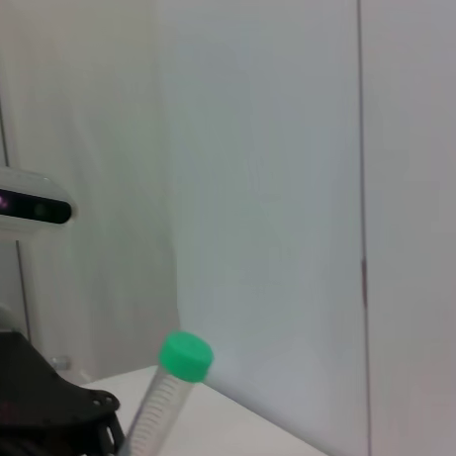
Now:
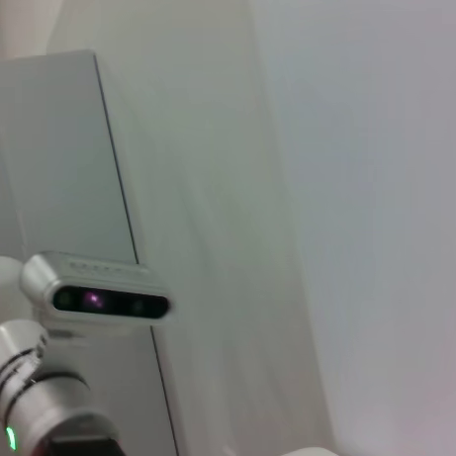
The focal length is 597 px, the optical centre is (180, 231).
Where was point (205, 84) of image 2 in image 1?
[97, 12]
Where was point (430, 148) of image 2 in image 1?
[293, 108]
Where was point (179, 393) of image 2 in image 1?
[40, 317]
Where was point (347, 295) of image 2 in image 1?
[208, 232]
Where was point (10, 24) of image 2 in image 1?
out of view
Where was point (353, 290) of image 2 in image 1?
[213, 228]
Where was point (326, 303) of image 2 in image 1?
[189, 238]
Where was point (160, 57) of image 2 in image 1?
out of view
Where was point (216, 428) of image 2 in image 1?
[73, 352]
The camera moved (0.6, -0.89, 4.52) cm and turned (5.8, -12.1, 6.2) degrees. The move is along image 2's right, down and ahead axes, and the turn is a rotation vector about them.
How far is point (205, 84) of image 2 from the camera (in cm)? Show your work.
Match in image 1: (97, 12)
Lens distortion: small
With the camera's turn undone = (97, 12) rotated by (-5.8, 12.1, -6.2) degrees = (205, 83)
Shift in y = 83 - 84 = -1 px, too small to triangulate
Estimated depth ≈ 129.5 cm
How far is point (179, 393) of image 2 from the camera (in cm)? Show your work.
Match in image 1: (40, 317)
Lens distortion: small
With the camera's turn undone = (40, 317) rotated by (-5.8, 12.1, -6.2) degrees = (180, 385)
Shift in y = 385 - 393 = -8 px, too small to triangulate
Estimated depth ≈ 176.6 cm
